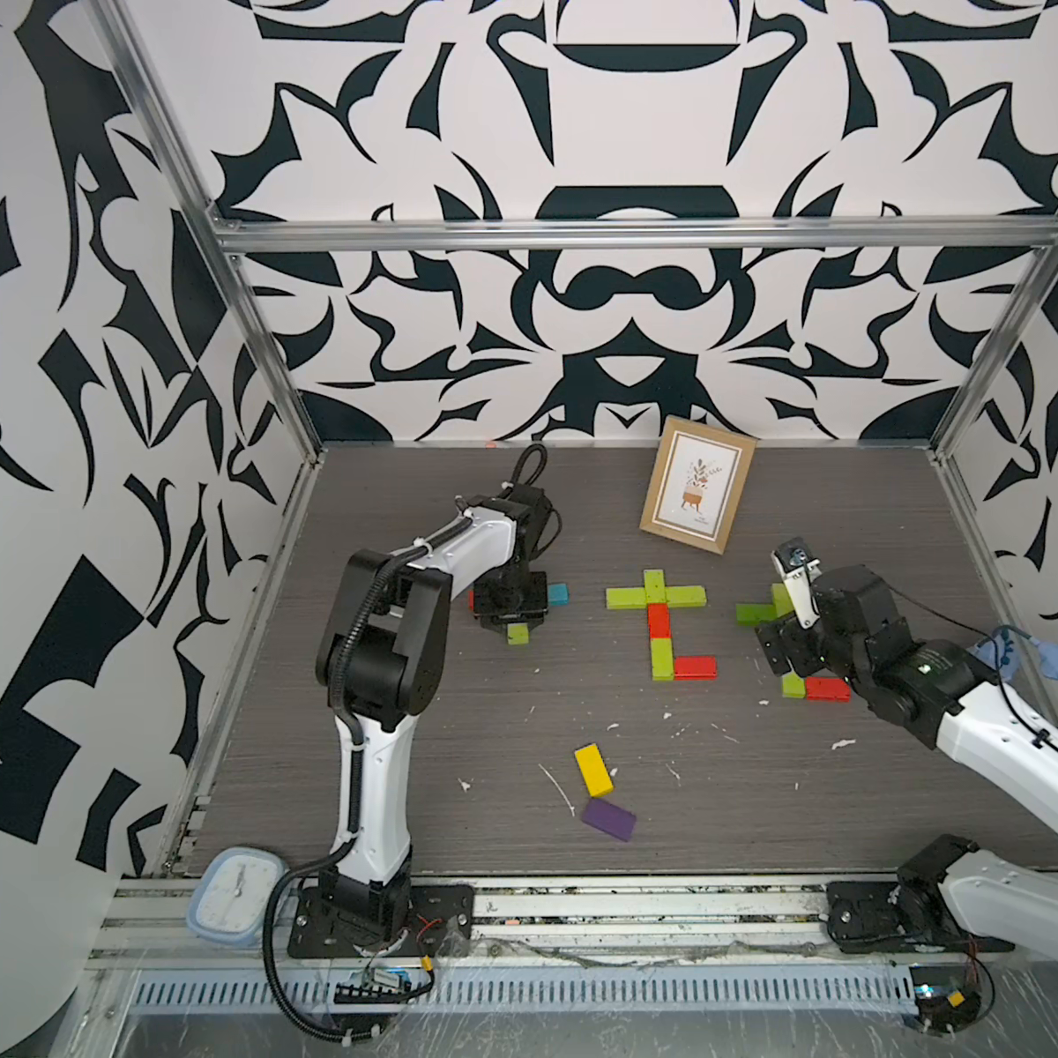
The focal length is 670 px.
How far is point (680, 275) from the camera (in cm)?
101.7
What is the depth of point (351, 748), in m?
0.577
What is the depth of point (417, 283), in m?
1.014
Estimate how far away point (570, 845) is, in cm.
81.4
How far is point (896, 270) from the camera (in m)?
1.012
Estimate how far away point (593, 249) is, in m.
0.976
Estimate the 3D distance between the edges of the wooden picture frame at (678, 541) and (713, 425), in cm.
19.4
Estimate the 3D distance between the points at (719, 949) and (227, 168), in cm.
113.8
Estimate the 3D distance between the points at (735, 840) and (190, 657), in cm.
76.7
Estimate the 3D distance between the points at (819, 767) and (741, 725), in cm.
10.9
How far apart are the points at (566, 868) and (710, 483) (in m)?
0.575
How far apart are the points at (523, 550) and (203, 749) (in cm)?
55.9
